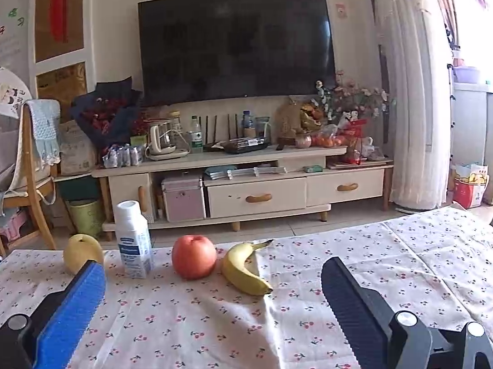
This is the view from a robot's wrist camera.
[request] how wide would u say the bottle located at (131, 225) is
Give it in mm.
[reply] That'd be about 56 millimeters.
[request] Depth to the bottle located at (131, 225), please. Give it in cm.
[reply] Maybe 44.6 centimeters.
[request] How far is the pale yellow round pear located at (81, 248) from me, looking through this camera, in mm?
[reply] Maybe 463 millimeters.
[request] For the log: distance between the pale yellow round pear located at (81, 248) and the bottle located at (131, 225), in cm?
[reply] 12.0 centimeters or so.
